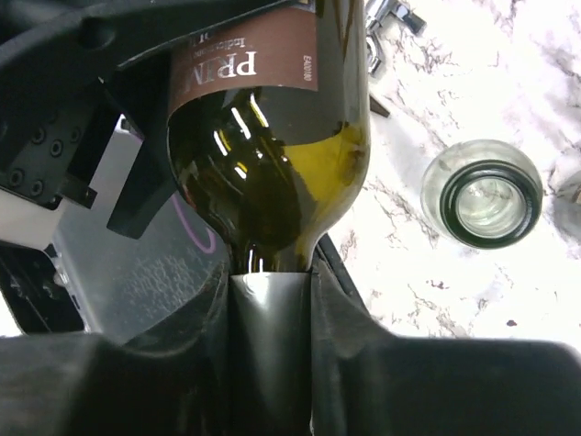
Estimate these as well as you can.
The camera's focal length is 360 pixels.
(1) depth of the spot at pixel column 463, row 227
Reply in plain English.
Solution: Somewhere near 12.2 cm.
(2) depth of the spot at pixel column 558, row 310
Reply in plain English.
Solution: Somewhere near 36.1 cm.
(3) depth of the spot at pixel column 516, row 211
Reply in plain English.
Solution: Somewhere near 11.5 cm.
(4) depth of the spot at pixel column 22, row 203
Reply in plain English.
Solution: Somewhere near 13.1 cm.
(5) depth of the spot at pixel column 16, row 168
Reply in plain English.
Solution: Somewhere near 11.0 cm.
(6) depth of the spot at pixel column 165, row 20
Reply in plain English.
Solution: Somewhere near 9.4 cm.
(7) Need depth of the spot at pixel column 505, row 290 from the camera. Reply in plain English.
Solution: 38.1 cm, roughly.
